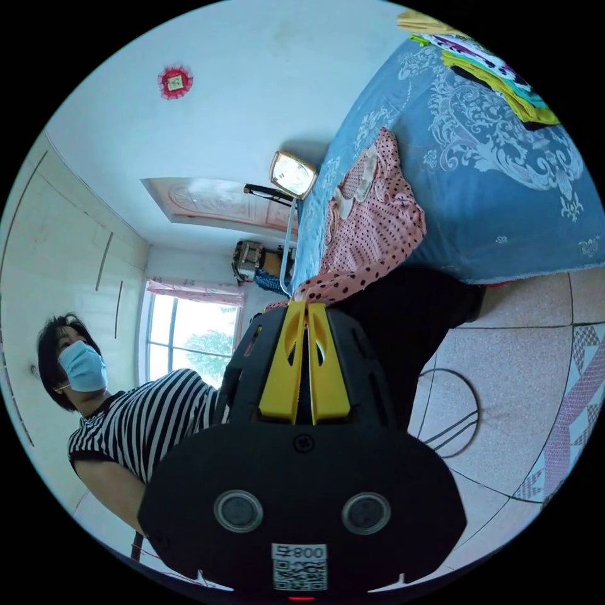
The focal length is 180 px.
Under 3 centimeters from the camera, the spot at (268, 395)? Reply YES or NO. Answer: NO.
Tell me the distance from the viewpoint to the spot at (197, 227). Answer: Approximately 211.6 centimeters.
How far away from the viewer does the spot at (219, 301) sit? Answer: Approximately 296.6 centimeters.
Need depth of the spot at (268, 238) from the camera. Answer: Approximately 239.6 centimeters.
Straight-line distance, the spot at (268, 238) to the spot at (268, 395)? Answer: Approximately 259.6 centimeters.
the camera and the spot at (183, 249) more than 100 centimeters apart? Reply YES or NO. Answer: YES.
